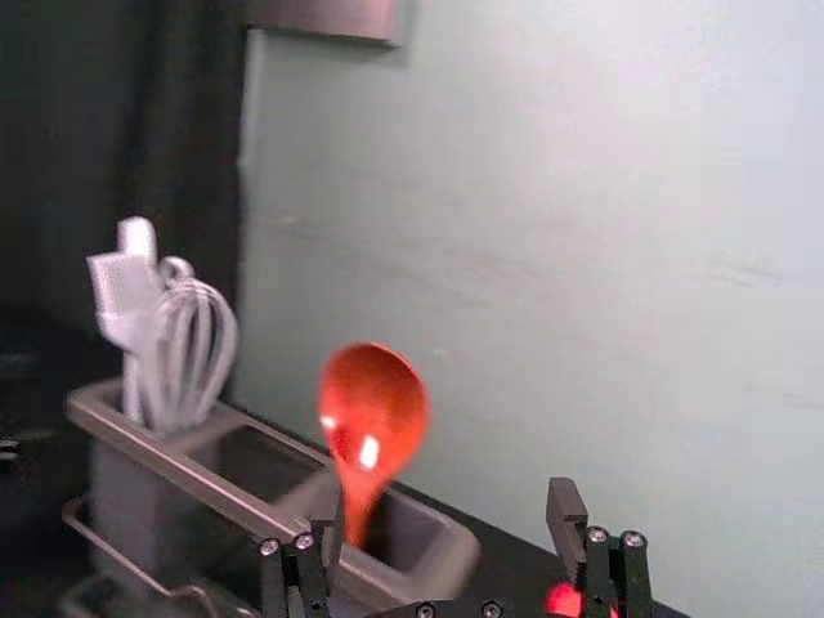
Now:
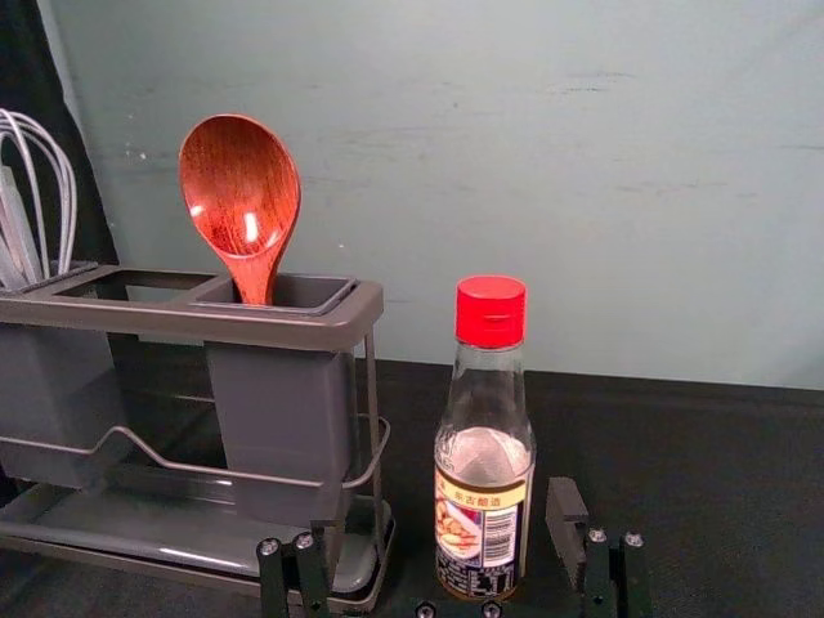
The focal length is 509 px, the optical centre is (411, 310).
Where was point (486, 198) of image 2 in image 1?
[596, 353]
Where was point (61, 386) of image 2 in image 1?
[165, 517]
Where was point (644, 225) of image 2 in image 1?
[761, 432]
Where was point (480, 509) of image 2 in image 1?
out of view
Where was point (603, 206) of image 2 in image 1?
[719, 399]
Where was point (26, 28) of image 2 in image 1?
[233, 99]
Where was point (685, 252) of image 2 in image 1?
[804, 476]
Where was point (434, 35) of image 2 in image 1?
[588, 189]
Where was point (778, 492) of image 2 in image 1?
out of view
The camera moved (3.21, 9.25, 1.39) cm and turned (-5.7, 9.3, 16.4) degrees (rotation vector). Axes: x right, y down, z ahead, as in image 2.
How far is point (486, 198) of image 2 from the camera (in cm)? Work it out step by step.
Match in image 1: (596, 353)
Lens distortion: small
Corrected for the turn = (596, 353) rotated by (5.7, -9.3, -16.4) degrees = (505, 262)
Disparity in y = 262 − 198 = 64 px
Pixels from centre = 262 − 310 = -48 px
Depth = (focal length × move down − pixels from centre × move ahead) ÷ disparity = (509 × 9.25 − (-48) × 1.39) ÷ 64 = (4708.25 − (-66.72)) ÷ 64 = 4774.97 ÷ 64 = 74.6 cm
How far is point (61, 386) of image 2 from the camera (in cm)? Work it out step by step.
Match in image 1: (165, 517)
Lens distortion: small
Corrected for the turn = (165, 517) rotated by (5.7, -9.3, -16.4) degrees = (136, 550)
Disparity in y = 550 − 386 = 164 px
Pixels from centre = 550 − 310 = 240 px
Depth = (focal length × move down − pixels from centre × move ahead) ÷ disparity = (509 × 9.25 − 240 × 1.39) ÷ 164 = (4708.25 − 333.6) ÷ 164 = 4374.65 ÷ 164 = 26.7 cm
